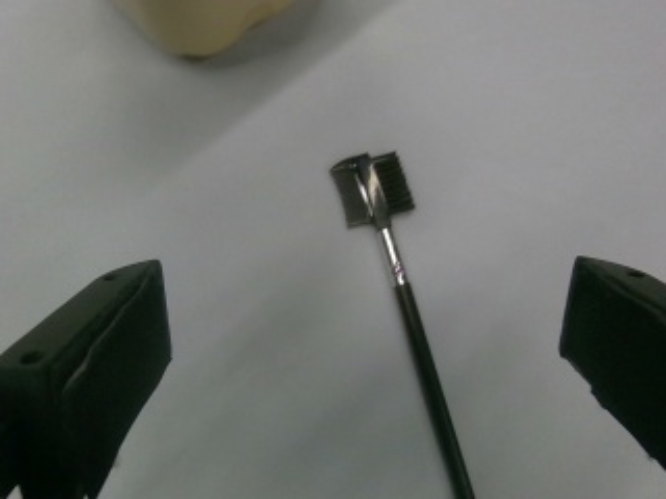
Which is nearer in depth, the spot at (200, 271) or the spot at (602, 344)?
spot at (602, 344)
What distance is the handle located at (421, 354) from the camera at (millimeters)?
156
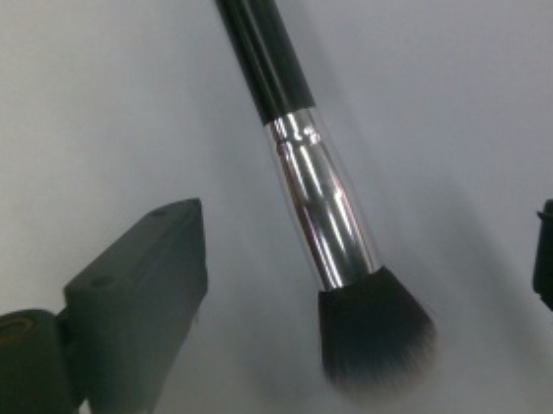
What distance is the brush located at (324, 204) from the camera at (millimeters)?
121
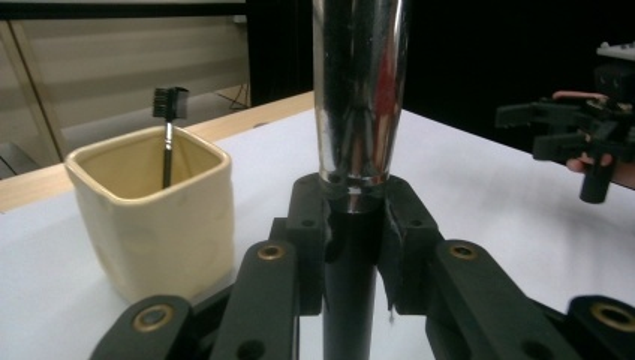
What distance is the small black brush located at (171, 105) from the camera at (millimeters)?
243
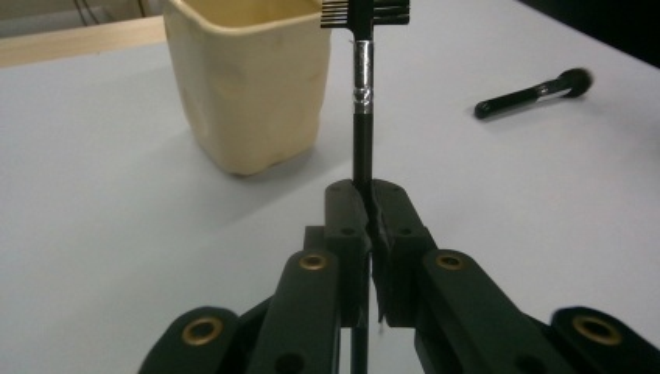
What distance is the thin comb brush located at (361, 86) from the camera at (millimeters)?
83
